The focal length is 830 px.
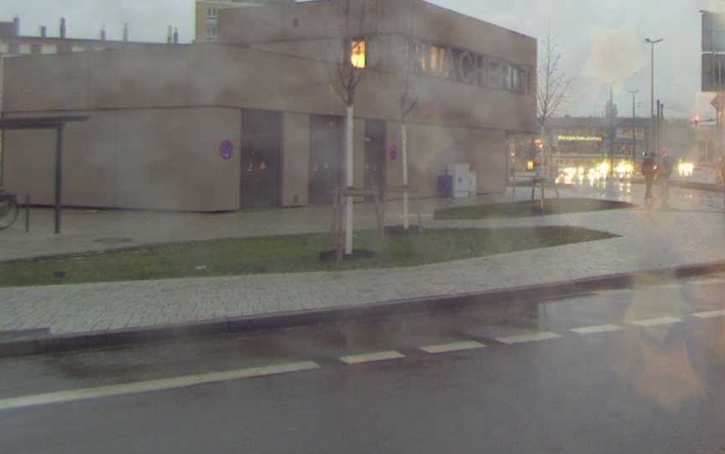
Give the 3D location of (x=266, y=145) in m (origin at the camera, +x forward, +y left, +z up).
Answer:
(26.24, 2.84, 2.41)

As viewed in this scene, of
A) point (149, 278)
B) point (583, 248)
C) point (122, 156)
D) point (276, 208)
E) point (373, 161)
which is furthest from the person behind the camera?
point (373, 161)

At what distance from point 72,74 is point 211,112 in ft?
18.3

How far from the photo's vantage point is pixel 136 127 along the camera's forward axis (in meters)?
25.7

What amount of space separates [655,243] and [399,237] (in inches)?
219

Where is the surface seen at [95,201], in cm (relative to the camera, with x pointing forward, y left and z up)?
(2707, 782, 82)

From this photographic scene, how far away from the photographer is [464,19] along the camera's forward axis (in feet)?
116

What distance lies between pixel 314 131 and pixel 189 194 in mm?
5276

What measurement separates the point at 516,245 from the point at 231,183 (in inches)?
508

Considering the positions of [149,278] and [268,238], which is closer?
[149,278]

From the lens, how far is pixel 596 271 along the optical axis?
10.00m

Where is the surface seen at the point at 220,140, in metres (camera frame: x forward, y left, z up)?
(24.36, 3.85, 2.35)

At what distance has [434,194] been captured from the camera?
31.1 m

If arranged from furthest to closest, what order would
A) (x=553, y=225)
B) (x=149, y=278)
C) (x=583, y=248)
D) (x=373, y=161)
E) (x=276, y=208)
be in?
(x=373, y=161), (x=276, y=208), (x=553, y=225), (x=583, y=248), (x=149, y=278)

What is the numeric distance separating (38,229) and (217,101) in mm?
6296

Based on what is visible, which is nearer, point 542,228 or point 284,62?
point 542,228

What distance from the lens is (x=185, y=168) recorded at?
2451cm

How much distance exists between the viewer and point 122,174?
25977mm

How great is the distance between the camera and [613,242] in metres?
13.5

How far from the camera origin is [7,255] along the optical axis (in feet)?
52.0

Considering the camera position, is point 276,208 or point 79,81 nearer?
point 276,208

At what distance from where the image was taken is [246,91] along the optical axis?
24.9 metres

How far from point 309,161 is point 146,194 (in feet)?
17.2
